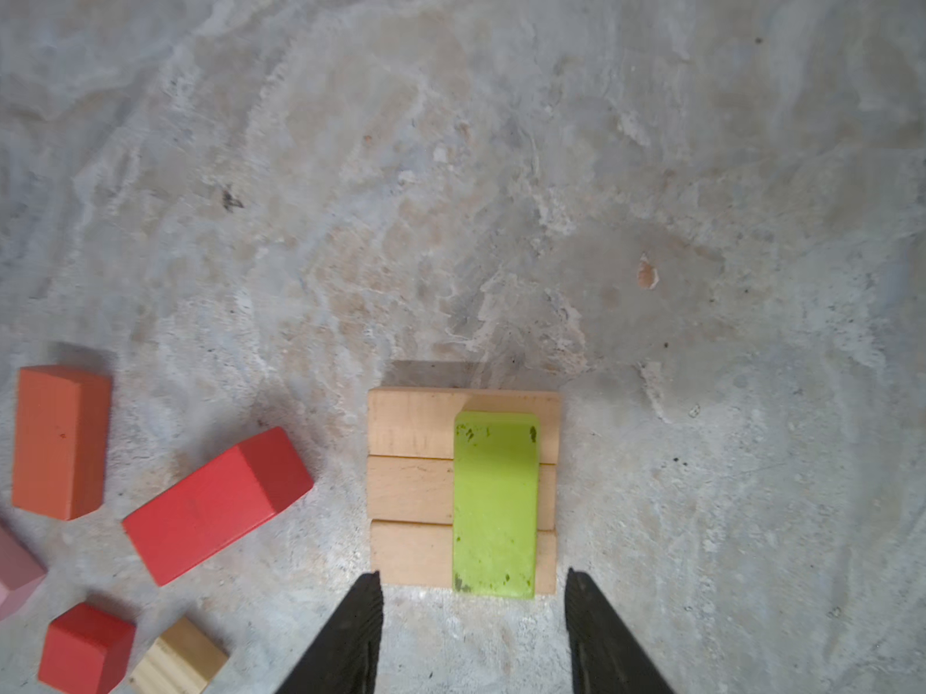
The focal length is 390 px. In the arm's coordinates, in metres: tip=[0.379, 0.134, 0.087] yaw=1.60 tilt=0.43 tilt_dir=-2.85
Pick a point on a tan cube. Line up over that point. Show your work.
Tan cube: at (181, 663)
Where the gripper would land: (482, 518)
Offset right in the picture ≈ -0.137 m
Offset up in the picture ≈ -0.075 m
Picture right, in the arm's axes = (cos(yaw), sin(yaw)) = (cos(1.60), sin(1.60)) = (-0.029, 1.000)
Picture up, in the arm's axes = (-sin(yaw), cos(yaw)) = (-1.000, -0.029)
Move = offset right · picture right + offset up · picture up = -0.137 · (-0.029, 1.000) + (-0.075) · (-1.000, -0.029) = (0.079, -0.135) m
Target = tip + move = (0.379, 0.134) + (0.079, -0.135) = (0.458, -0.001) m
Length of the move = √(0.079² + (-0.135)²) = 0.156 m
Lined up before the move (within 0.02 m)? 0.156 ≥ 0.02, so no
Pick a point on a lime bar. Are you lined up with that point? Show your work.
Lime bar: at (493, 437)
Where the gripper would land: (482, 518)
Offset right in the picture ≈ 0.004 m
Offset up in the picture ≈ 0.028 m
Picture right, in the arm's axes = (cos(yaw), sin(yaw)) = (cos(1.60), sin(1.60)) = (-0.029, 1.000)
Picture up, in the arm's axes = (-sin(yaw), cos(yaw)) = (-1.000, -0.029)
Move = offset right · picture right + offset up · picture up = 0.004 · (-0.029, 1.000) + 0.028 · (-1.000, -0.029) = (-0.028, 0.003) m
Target = tip + move = (0.379, 0.134) + (-0.028, 0.003) = (0.351, 0.137) m
Length of the move = √((-0.028)² + 0.003²) = 0.028 m
Lined up (within 0.02 m)? 0.028 ≥ 0.02, so no
